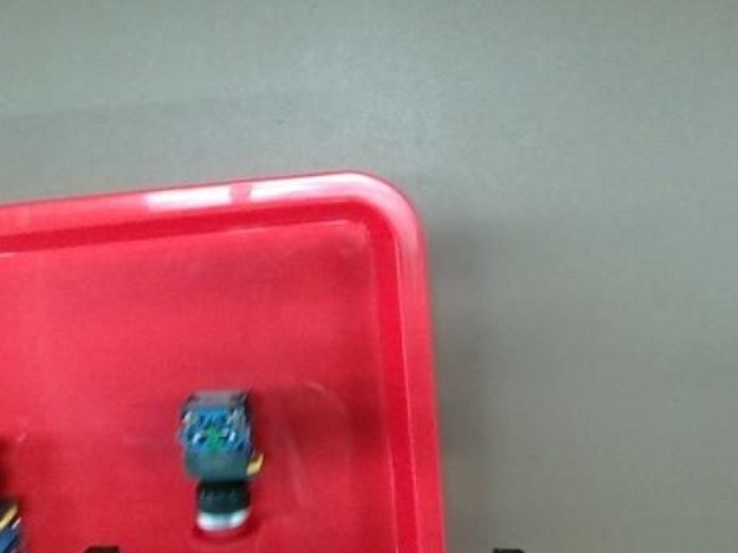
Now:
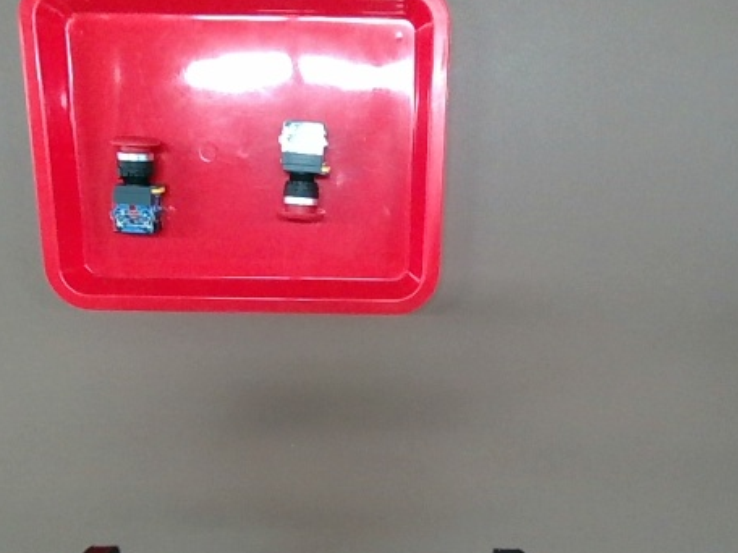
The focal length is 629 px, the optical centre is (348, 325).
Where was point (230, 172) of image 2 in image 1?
[115, 466]
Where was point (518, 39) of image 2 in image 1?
[527, 231]
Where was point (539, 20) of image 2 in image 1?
[555, 200]
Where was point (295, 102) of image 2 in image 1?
[199, 360]
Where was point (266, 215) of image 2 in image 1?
[177, 520]
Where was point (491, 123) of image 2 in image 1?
[499, 354]
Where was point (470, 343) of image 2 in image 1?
out of view
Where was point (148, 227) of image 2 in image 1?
out of view
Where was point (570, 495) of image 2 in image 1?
out of view
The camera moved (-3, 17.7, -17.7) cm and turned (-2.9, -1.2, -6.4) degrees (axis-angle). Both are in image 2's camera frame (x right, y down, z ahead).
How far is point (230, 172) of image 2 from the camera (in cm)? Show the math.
Match in image 1: (115, 466)
Lens distortion: small
Corrected for the turn = (115, 466) rotated by (2.9, 1.2, 6.4) degrees = (120, 406)
Disparity in y = 406 − 172 = 234 px
Pixels from centre = 406 − 325 = 81 px
Depth = (focal length × move down − pixels from centre × move ahead) ÷ disparity = (629 × 17.7 − 81 × (-17.7)) ÷ 234 = (11133.3 − (-1433.7)) ÷ 234 = 12567 ÷ 234 = 53.7 cm
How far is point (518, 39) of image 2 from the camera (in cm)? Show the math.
Match in image 1: (527, 231)
Lens distortion: small
Corrected for the turn = (527, 231) rotated by (2.9, 1.2, 6.4) degrees = (554, 219)
Disparity in y = 219 − 39 = 180 px
Pixels from centre = 219 − 325 = -106 px
Depth = (focal length × move down − pixels from centre × move ahead) ÷ disparity = (629 × 17.7 − (-106) × (-17.7)) ÷ 180 = (11133.3 − 1876.2) ÷ 180 = 9257.1 ÷ 180 = 51.4 cm
